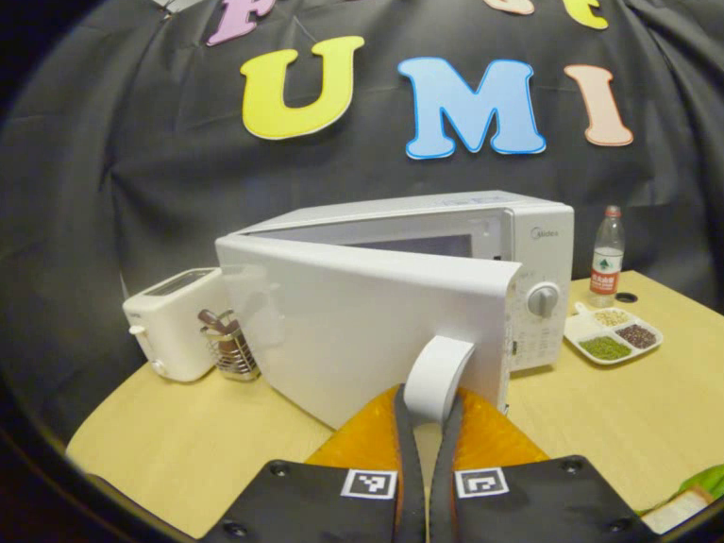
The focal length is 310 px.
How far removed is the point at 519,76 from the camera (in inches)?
21.90

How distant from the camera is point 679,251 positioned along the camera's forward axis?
0.556 meters

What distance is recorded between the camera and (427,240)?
0.323 metres

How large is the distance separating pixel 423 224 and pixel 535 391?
0.302 metres

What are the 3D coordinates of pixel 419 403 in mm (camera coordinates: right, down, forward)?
(22, 64, 116)

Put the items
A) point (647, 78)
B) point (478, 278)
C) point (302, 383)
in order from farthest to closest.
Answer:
1. point (647, 78)
2. point (302, 383)
3. point (478, 278)

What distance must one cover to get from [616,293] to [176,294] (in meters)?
0.913

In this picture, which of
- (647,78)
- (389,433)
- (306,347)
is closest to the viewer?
(389,433)

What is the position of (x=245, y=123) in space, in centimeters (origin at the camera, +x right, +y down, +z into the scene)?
(-32.1, -41.5, 65.3)

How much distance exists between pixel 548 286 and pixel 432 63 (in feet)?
2.227

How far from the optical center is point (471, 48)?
550mm

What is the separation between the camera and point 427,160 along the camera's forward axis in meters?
0.657

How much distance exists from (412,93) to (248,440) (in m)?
0.854

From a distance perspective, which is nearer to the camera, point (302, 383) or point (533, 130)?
point (302, 383)

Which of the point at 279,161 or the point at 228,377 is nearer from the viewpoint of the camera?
the point at 228,377

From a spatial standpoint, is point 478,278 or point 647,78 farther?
point 647,78

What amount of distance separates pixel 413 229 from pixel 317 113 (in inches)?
20.60

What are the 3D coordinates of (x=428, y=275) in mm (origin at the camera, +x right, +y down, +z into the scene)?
(30, 2, 134)

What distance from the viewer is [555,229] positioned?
283 mm

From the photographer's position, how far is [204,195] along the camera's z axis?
71.1 cm

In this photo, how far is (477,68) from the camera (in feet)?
1.864

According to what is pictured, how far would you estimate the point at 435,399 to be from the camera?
0.112m

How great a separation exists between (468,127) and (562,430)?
0.723 meters
